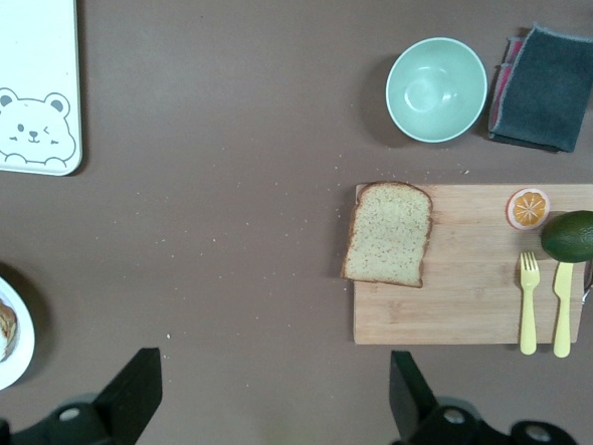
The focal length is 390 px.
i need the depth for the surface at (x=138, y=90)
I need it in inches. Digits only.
20.6
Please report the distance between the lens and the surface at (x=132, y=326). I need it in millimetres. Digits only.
605
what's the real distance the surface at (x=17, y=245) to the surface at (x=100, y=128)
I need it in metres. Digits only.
0.225
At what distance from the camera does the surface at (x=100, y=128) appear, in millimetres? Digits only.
537
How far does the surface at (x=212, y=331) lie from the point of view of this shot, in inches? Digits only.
23.6
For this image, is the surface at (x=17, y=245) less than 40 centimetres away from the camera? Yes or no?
No
